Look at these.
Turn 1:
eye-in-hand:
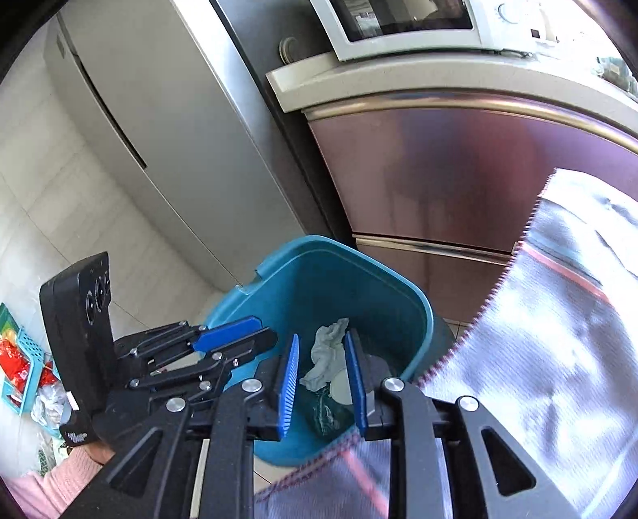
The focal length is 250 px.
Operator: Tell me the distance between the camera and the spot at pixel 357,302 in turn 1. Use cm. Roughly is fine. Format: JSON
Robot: {"value_cm": 29}
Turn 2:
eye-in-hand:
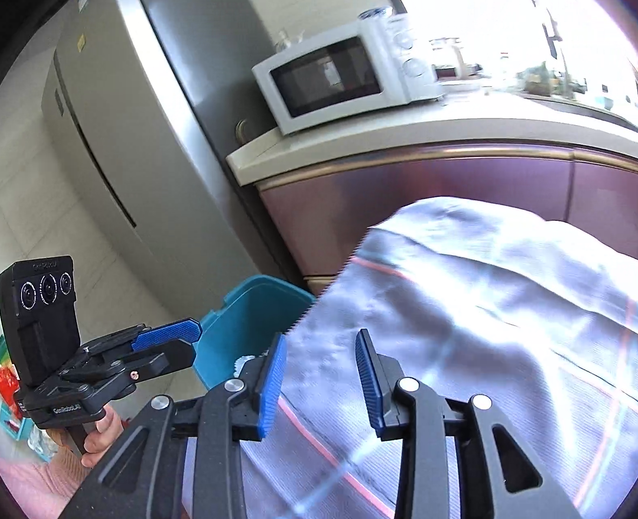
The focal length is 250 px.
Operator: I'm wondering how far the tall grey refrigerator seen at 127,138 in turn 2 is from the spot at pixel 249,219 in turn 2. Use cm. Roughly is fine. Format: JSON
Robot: {"value_cm": 42}
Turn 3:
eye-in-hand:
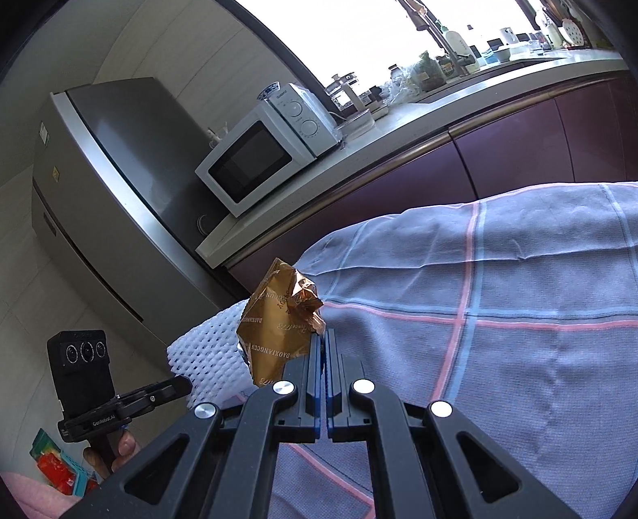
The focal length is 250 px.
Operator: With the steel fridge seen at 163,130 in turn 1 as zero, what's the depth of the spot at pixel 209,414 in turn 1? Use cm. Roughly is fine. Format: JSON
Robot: {"value_cm": -38}
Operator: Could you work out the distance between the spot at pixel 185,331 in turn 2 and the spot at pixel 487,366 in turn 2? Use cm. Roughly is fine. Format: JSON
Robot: {"value_cm": 21}
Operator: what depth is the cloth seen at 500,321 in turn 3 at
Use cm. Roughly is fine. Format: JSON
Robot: {"value_cm": 14}
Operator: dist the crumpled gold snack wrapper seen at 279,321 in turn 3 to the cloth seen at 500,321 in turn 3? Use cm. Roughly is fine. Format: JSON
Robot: {"value_cm": 15}
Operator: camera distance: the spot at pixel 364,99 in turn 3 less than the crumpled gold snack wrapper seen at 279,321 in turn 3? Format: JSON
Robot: {"value": false}
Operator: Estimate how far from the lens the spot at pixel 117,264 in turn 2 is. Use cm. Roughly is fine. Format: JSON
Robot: {"value_cm": 98}
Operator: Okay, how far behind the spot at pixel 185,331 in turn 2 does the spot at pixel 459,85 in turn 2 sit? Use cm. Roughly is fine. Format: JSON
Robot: {"value_cm": 28}
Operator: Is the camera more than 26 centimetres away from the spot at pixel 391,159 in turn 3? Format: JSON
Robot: {"value": true}
